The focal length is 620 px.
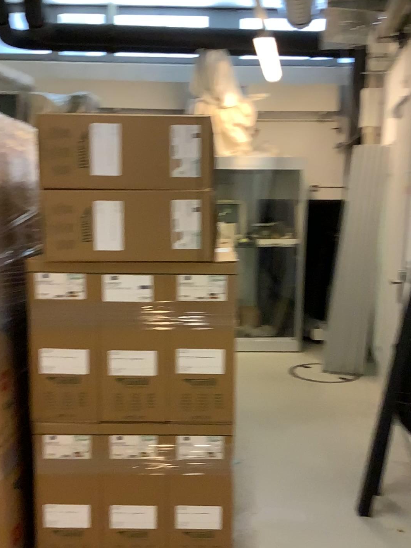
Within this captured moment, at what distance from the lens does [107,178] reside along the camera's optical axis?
2215 millimetres

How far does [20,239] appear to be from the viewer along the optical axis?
7.69 feet

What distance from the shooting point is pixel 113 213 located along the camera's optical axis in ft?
7.32

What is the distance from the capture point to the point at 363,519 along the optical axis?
9.90 feet

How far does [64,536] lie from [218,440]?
2.40 feet

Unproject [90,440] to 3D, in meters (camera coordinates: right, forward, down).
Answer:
(-0.44, 2.35, 0.64)

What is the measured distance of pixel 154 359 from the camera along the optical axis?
2.30 meters

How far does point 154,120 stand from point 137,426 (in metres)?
1.13

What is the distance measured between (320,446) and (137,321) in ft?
6.98

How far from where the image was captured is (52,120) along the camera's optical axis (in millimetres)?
2209

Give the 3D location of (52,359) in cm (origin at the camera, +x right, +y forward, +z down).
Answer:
(-57, 232, 32)

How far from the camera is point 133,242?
224 cm

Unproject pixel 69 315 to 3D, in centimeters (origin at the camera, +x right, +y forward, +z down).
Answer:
(-50, 229, 15)

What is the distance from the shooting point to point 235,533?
2888mm

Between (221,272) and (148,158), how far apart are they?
485 millimetres

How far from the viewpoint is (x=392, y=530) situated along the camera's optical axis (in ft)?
9.62
